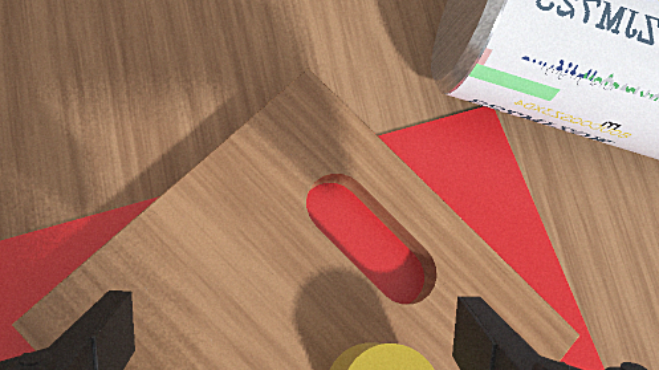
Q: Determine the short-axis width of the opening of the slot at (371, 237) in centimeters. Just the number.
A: 2.4
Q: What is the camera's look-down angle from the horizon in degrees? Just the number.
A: 70
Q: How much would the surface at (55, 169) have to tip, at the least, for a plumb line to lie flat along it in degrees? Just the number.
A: 90
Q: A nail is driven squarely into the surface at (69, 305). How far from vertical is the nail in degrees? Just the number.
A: 0
